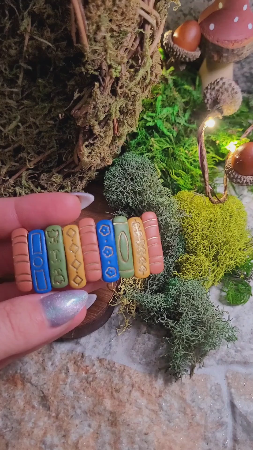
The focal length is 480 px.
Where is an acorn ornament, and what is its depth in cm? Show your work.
Location: (184, 42)
Opposite edges: (173, 60), (195, 20)
Apparent span = √((195 − 173)² + (60 − 20)²) = 46 px
Actual span ≈ 2.4 cm
Depth = focal length × actual span / apparent span = 480 × 2.4 / 46 = 25.0 cm
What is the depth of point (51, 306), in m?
0.205
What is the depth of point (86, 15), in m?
0.184
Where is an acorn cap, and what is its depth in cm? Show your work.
Location: (223, 96)
Opposite edges: (205, 88), (241, 103)
Apparent span = √((241 − 205)² + (103 − 88)²) = 39 px
Actual span ≈ 2.1 cm
Depth = focal length × actual span / apparent span = 480 × 2.1 / 39 = 25.8 cm
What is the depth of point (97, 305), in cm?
25.2
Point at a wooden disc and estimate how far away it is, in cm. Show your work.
Location: (105, 292)
Opposite edges: (91, 332), (99, 184)
Apparent span = √((99 − 91)² + (332 − 184)²) = 148 px
Actual span ≈ 7.9 cm
Depth = focal length × actual span / apparent span = 480 × 7.9 / 148 = 25.6 cm
